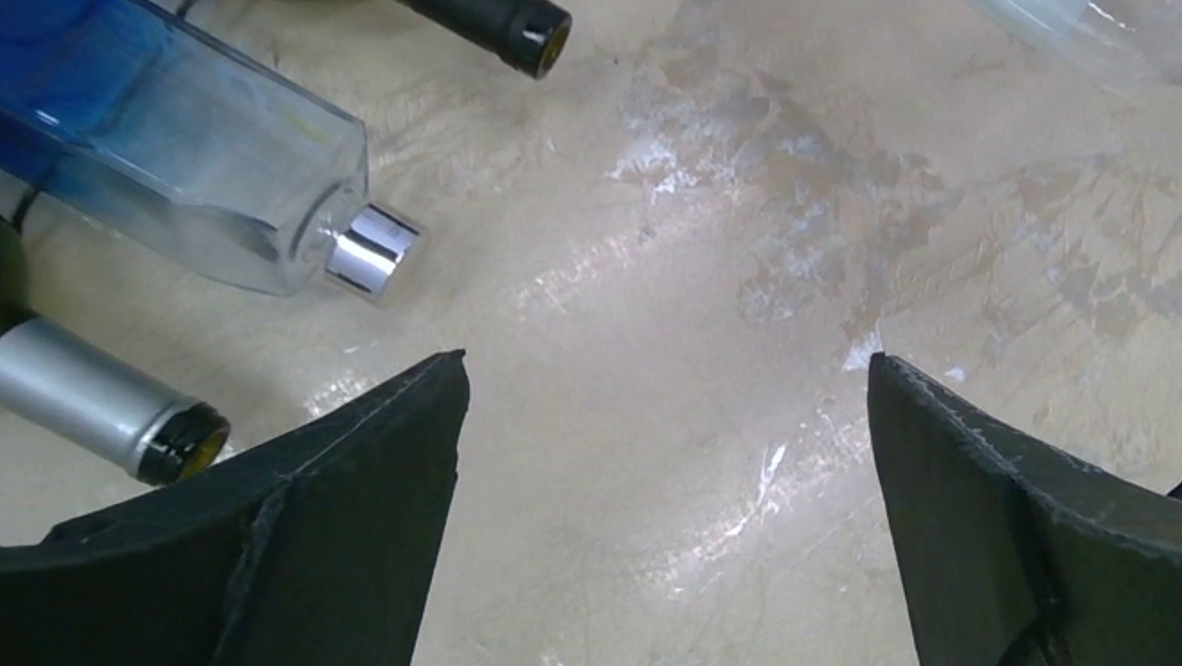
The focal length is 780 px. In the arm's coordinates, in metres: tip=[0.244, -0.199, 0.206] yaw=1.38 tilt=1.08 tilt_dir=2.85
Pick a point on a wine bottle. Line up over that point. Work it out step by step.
Wine bottle: pixel (9, 359)
Going straight down, the gripper lands at: (597, 396)
Offset right in the picture ≈ -0.189 m
Offset up in the picture ≈ 0.007 m
Picture right, in the arm's axes = (cos(yaw), sin(yaw)) = (cos(1.38), sin(1.38)) = (0.190, 0.982)
Picture up, in the arm's axes = (-sin(yaw), cos(yaw)) = (-0.982, 0.190)
Move = offset right × picture right + offset up × picture up = -0.189 × (0.190, 0.982) + 0.007 × (-0.982, 0.190) = (-0.043, -0.184) m
Goal = tip + move = (0.244, -0.199) + (-0.043, -0.184) = (0.201, -0.383) m
Distance to move = √((-0.043)² + (-0.184)²) = 0.189 m
Lined up already (within 0.02 m)? 0.189 ≥ 0.02, so no
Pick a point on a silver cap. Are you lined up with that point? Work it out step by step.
Silver cap: pixel (380, 234)
Going straight down, the gripper lands at: (597, 396)
Offset right in the picture ≈ -0.081 m
Offset up in the picture ≈ 0.053 m
Picture right, in the arm's axes = (cos(yaw), sin(yaw)) = (cos(1.38), sin(1.38)) = (0.190, 0.982)
Picture up, in the arm's axes = (-sin(yaw), cos(yaw)) = (-0.982, 0.190)
Move = offset right × picture right + offset up × picture up = -0.081 × (0.190, 0.982) + 0.053 × (-0.982, 0.190) = (-0.067, -0.069) m
Goal = tip + move = (0.244, -0.199) + (-0.067, -0.069) = (0.177, -0.268) m
Distance to move = √((-0.067)² + (-0.069)²) = 0.096 m
Lined up (within 0.02 m)? 0.096 ≥ 0.02, so no
